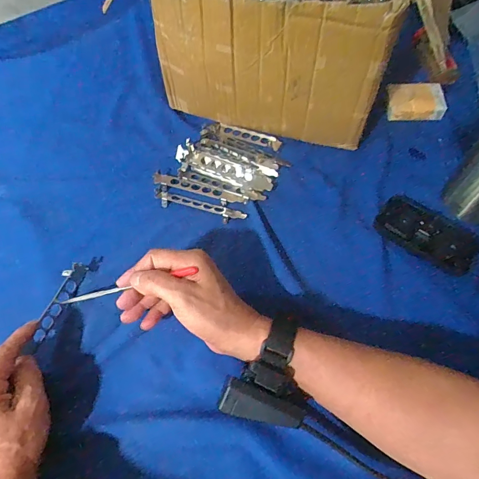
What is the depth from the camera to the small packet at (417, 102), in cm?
51.5
